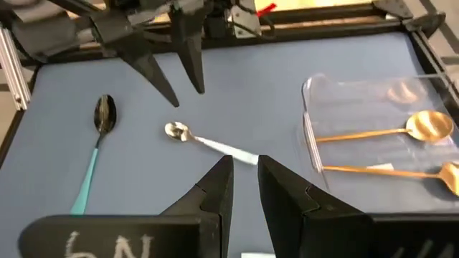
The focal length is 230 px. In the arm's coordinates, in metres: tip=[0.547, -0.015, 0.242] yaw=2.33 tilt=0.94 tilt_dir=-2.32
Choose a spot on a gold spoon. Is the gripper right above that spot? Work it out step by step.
Gold spoon: pixel (429, 126)
Spot straight below the gripper: (251, 236)
Offset right in the picture ~ 0.268 m
Offset up in the picture ~ 0.141 m
Picture right, in the arm's axes = (cos(yaw), sin(yaw)) = (cos(2.33), sin(2.33)) = (-0.688, 0.725)
Picture up, in the arm's axes = (-sin(yaw), cos(yaw)) = (-0.725, -0.688)
Move = offset right * picture right + offset up * picture up = 0.268 * (-0.688, 0.725) + 0.141 * (-0.725, -0.688) = (-0.287, 0.097) m
New position = tip + move = (0.547, -0.015) + (-0.287, 0.097) = (0.260, 0.082) m
Length of the move = sqrt((-0.287)**2 + 0.097**2) = 0.303 m
Lined up (within 0.02 m)? 0.303 >= 0.02, so no
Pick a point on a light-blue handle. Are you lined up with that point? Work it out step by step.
Light-blue handle: pixel (79, 208)
Spot straight below the gripper: (251, 236)
Offset right in the picture ~ -0.244 m
Offset up in the picture ~ 0.037 m
Picture right, in the arm's axes = (cos(yaw), sin(yaw)) = (cos(2.33), sin(2.33)) = (-0.688, 0.725)
Picture up, in the arm's axes = (-sin(yaw), cos(yaw)) = (-0.725, -0.688)
Move = offset right * picture right + offset up * picture up = -0.244 * (-0.688, 0.725) + 0.037 * (-0.725, -0.688) = (0.141, -0.202) m
New position = tip + move = (0.547, -0.015) + (0.141, -0.202) = (0.688, -0.217) m
Length of the move = sqrt(0.141**2 + (-0.202)**2) = 0.246 m
Lined up (within 0.02 m)? 0.246 >= 0.02, so no
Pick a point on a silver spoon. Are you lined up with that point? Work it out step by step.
Silver spoon: pixel (177, 130)
Spot straight below the gripper: (251, 236)
Offset right in the picture ~ -0.111 m
Offset up in the picture ~ 0.155 m
Picture right, in the arm's axes = (cos(yaw), sin(yaw)) = (cos(2.33), sin(2.33)) = (-0.688, 0.725)
Picture up, in the arm's axes = (-sin(yaw), cos(yaw)) = (-0.725, -0.688)
Move = offset right * picture right + offset up * picture up = -0.111 * (-0.688, 0.725) + 0.155 * (-0.725, -0.688) = (-0.036, -0.187) m
New position = tip + move = (0.547, -0.015) + (-0.036, -0.187) = (0.511, -0.202) m
Length of the move = sqrt((-0.036)**2 + (-0.187)**2) = 0.190 m
Lined up (within 0.02 m)? 0.190 >= 0.02, so no
